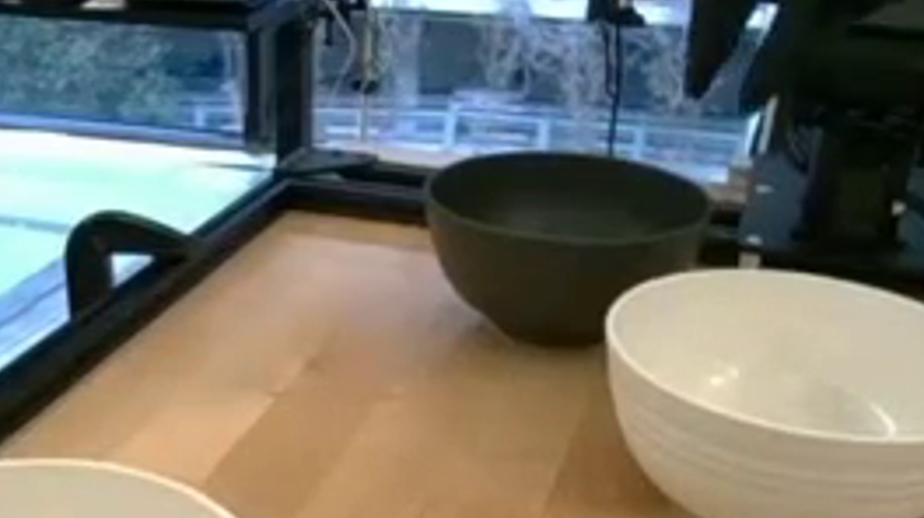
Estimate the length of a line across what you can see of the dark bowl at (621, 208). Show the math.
Physical size ≈ 13.1 cm
Edge pixels: (435, 250), (694, 250)
Size in the image = 694 - 435 = 259 px
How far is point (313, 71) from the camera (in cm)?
241.0
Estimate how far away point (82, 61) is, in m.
3.597
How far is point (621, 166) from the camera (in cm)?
69.4
